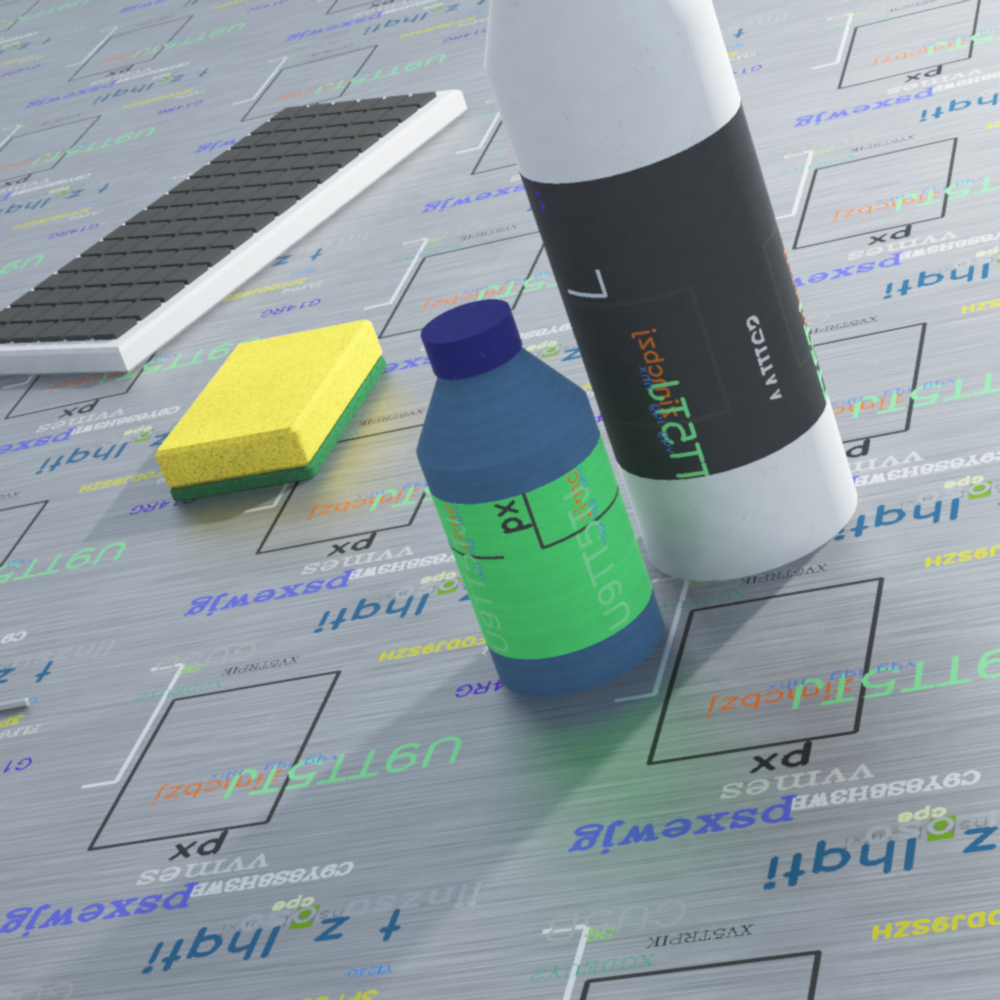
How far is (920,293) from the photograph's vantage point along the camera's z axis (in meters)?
1.07

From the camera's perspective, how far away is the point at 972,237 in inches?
43.51

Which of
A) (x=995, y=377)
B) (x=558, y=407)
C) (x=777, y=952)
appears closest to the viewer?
(x=777, y=952)

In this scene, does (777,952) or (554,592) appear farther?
(554,592)

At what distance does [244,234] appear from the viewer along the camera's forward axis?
4.465ft

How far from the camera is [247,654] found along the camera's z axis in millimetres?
978

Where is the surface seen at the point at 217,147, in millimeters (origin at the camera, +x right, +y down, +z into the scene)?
(-166, -207, 1582)

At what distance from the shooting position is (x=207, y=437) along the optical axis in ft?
3.65

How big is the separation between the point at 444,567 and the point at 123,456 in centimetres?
25.3

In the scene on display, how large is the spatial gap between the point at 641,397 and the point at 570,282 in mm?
45

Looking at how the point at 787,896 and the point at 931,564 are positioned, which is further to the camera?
the point at 931,564

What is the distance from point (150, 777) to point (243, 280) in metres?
0.47

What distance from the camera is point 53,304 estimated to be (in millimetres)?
1362

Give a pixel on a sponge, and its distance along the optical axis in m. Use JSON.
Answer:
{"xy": [272, 412], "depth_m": 1.113}

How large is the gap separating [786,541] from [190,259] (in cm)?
53.3

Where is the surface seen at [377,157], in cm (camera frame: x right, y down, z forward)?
(-6.5, -18.2, 142.6)

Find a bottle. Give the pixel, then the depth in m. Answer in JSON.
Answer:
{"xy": [532, 510], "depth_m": 0.848}

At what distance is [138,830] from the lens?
0.89m

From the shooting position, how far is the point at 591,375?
2.967 feet
